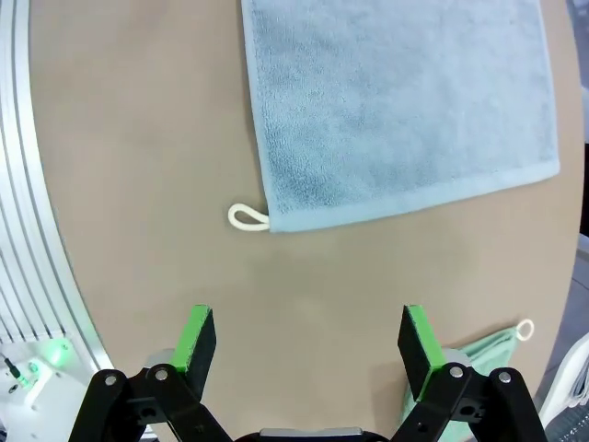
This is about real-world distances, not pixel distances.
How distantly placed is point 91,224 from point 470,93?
1.119 ft

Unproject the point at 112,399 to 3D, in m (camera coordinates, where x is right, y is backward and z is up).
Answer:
(-0.052, -0.075, -0.049)

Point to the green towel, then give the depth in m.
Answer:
(479, 354), 0.331 m

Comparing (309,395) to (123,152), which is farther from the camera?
(309,395)

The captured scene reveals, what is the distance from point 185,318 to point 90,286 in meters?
0.086

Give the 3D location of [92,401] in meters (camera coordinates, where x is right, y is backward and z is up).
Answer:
(-0.058, -0.073, -0.050)

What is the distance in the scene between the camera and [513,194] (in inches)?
11.82

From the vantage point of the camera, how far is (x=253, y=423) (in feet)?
1.018

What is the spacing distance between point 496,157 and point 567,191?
153 millimetres

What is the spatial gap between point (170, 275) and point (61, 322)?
0.277 m

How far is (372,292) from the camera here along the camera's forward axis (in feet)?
0.958

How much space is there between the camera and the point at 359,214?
26.8 cm

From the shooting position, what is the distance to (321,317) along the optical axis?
0.946ft

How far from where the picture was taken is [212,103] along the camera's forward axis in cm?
22.5

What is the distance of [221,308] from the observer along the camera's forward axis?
26.7 centimetres

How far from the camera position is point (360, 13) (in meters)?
0.225

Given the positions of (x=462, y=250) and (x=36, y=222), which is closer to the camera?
(x=462, y=250)

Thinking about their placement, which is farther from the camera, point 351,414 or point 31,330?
point 31,330
